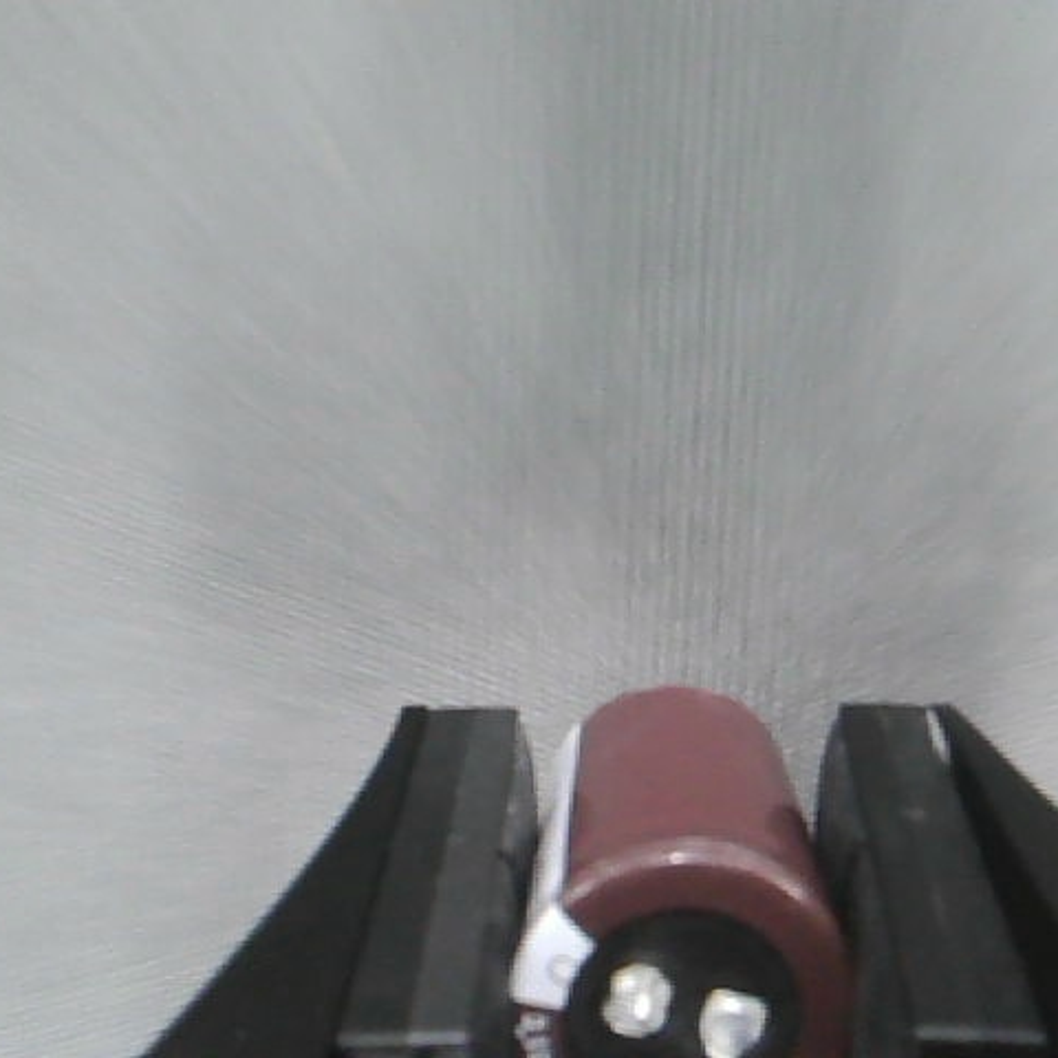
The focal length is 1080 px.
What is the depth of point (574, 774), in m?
0.107
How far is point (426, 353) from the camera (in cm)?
17.8
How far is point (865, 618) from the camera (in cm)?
18.4
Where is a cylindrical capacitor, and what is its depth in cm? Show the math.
Location: (684, 937)
Endpoints: (536, 872), (816, 872)
Span in pixels = 816 - 536 = 280 px
Real span ≈ 2.4 cm
Depth = focal length × real span / span in pixels = 1080 × 2.4 / 280 = 9.3 cm
